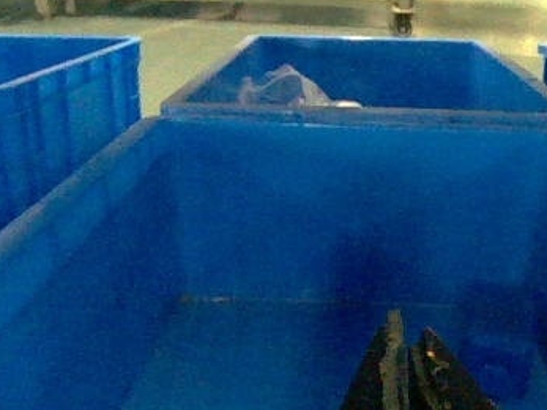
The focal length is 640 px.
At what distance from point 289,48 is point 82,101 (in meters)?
0.31

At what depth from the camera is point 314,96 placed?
0.72 m

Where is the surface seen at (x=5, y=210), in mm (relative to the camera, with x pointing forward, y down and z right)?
(613, 5, -242)

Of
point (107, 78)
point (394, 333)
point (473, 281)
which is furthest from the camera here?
point (107, 78)

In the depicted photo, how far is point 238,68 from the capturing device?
784 mm

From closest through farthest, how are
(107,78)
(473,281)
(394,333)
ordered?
1. (394,333)
2. (473,281)
3. (107,78)

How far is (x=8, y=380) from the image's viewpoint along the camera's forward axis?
0.912 feet

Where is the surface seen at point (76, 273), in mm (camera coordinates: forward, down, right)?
(344, 36, -101)

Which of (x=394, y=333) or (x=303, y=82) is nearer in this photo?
(x=394, y=333)

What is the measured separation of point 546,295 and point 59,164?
525 millimetres

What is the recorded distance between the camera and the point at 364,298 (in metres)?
0.52

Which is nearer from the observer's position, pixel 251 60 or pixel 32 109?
pixel 32 109

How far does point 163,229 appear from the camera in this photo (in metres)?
0.49

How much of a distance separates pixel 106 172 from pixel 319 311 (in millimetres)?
215

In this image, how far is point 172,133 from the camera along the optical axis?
49.8cm

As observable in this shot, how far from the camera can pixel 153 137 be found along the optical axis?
47.4 centimetres

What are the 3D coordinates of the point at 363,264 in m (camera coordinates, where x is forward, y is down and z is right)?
(0.515, 0.048, 0.074)

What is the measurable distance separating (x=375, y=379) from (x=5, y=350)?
23.1 cm

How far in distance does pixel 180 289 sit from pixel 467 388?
46.6 cm

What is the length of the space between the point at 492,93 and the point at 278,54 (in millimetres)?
329

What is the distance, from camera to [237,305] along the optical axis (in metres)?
0.53

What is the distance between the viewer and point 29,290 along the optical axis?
295 millimetres

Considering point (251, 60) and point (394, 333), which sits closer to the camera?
point (394, 333)
